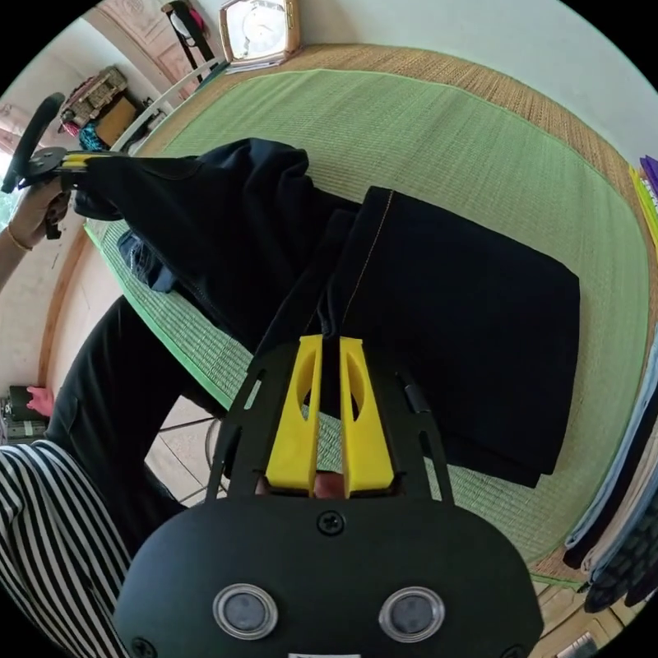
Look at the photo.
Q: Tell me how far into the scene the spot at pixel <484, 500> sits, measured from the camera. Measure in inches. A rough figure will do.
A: Around 5 in.
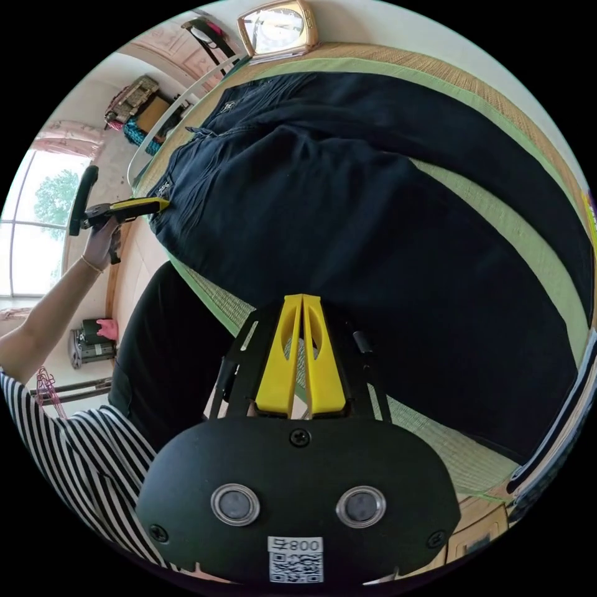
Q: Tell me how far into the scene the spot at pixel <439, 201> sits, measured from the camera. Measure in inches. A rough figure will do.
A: Around 4 in.
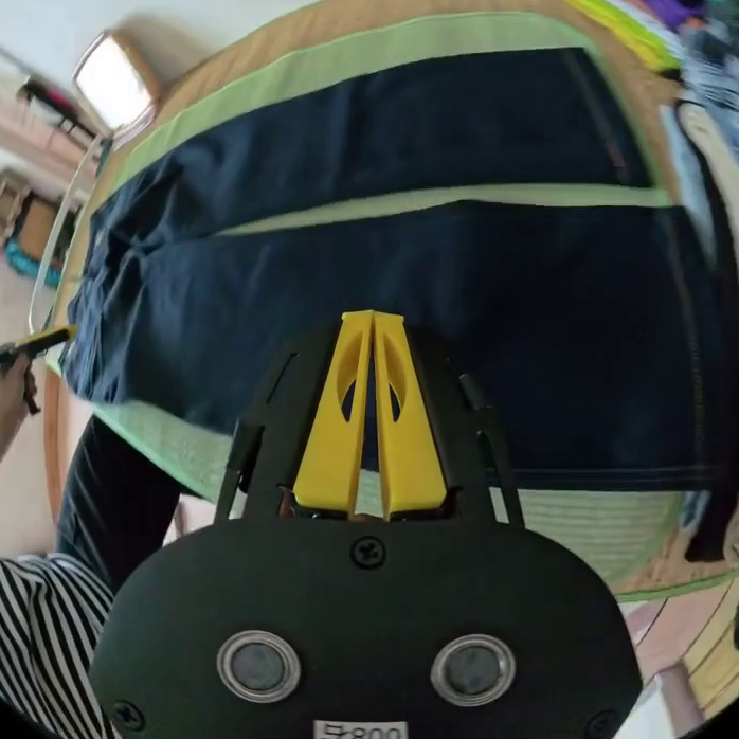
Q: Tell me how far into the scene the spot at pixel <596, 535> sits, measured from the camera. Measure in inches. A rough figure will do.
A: Around 6 in.
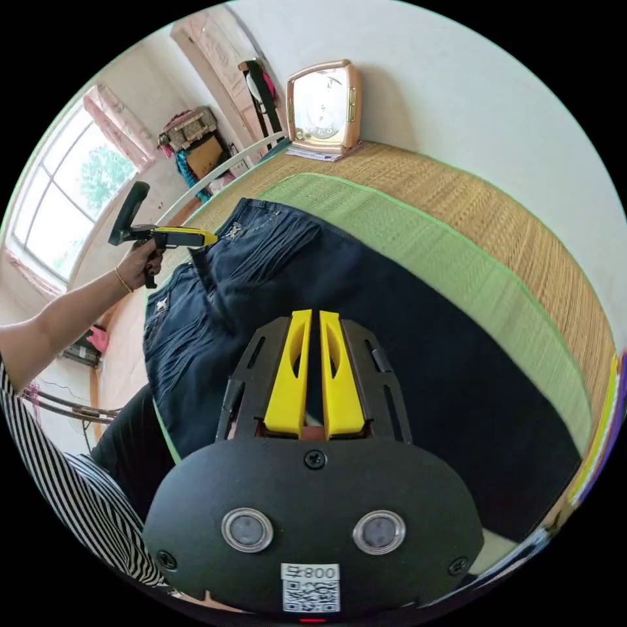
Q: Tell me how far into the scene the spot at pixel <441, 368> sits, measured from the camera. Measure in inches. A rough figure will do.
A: Around 7 in.
